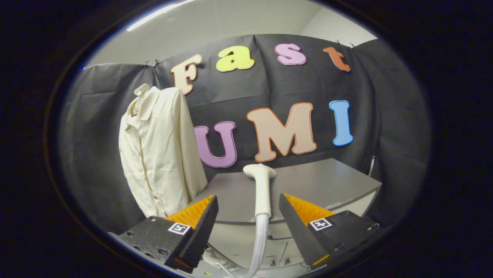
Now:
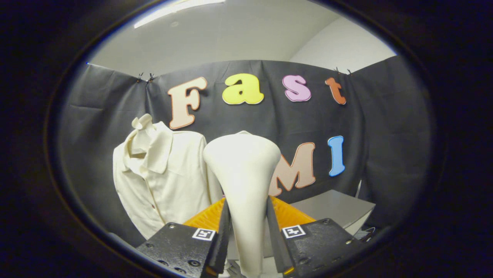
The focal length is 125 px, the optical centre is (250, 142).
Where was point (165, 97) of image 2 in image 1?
[169, 75]
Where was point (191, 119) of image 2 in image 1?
[190, 87]
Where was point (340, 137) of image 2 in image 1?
[345, 102]
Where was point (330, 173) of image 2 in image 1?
[335, 141]
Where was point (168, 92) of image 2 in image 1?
[171, 70]
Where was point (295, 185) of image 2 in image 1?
[291, 150]
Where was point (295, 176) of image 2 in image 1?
[291, 139]
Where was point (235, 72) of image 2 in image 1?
[228, 46]
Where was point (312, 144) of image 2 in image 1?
[309, 105]
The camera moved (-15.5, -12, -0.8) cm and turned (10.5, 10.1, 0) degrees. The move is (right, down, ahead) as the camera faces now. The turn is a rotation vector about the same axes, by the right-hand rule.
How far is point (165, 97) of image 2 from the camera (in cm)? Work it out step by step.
Same point in image 1: (169, 75)
Lens distortion: too large to triangulate
Depth by eye: about 62.9 cm
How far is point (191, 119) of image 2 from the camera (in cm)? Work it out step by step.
Same point in image 1: (190, 87)
Lens distortion: too large to triangulate
Depth by eye: about 62.7 cm
